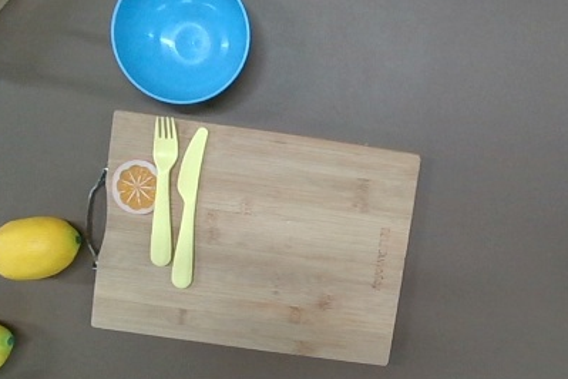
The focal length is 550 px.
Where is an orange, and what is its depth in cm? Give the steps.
Location: (135, 177)
Edge pixels: (133, 160), (133, 213)
Size in the image = 213 - 160 = 53 px
True size ~ 5.6 cm
Depth = focal length * true size / size in the image = 550 * 5.6 / 53 = 58.1 cm
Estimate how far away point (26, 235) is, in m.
0.553
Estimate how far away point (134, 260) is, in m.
0.592
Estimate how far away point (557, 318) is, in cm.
63.0
